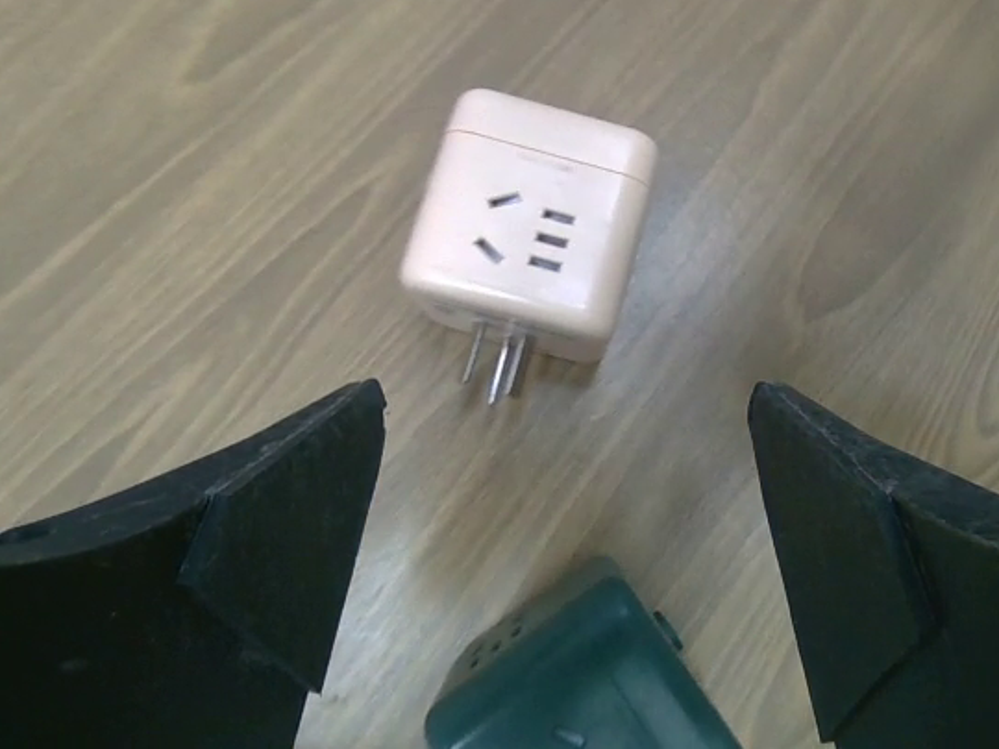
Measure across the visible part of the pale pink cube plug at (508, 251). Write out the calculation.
Physical size ≈ 5.6 cm
Opposite edges: (413, 225), (625, 283)
Size in pixels = √((625 - 413)² + (283 - 225)²) = 220 px
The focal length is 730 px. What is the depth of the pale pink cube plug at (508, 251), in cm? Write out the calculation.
Distance from the camera = focal length · physical size / size in pixels = 730 · 5.6 / 220 = 18.6 cm
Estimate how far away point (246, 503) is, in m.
0.093
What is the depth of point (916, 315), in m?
0.242
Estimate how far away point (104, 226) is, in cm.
23.3
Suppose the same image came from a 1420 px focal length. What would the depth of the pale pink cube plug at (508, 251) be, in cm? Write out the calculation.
Distance from the camera = focal length · physical size / size in pixels = 1420 · 5.6 / 220 = 36.1 cm
